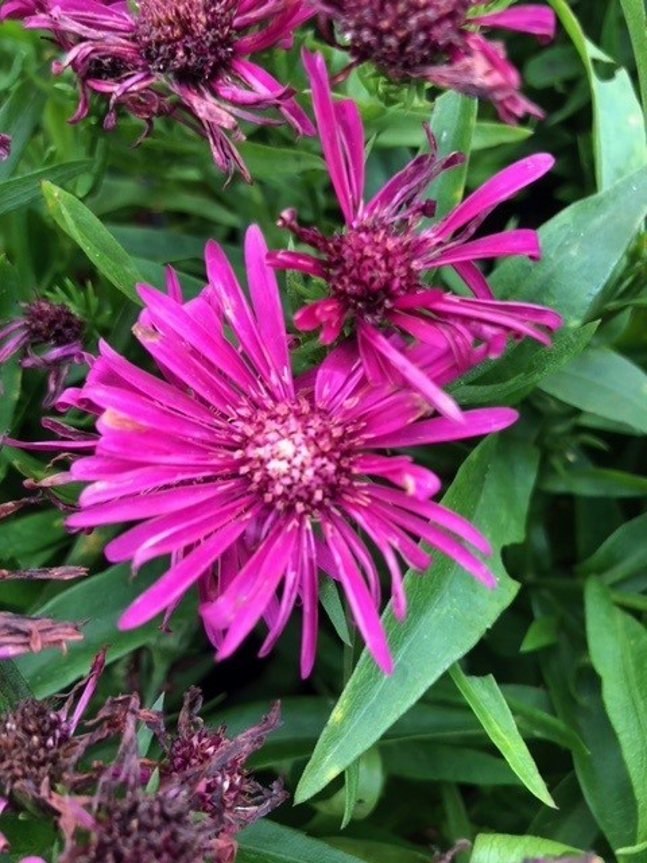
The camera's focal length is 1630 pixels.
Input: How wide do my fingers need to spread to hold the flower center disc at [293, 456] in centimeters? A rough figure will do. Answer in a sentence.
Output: The breadth of the flower center disc at [293, 456] is about 1 cm.
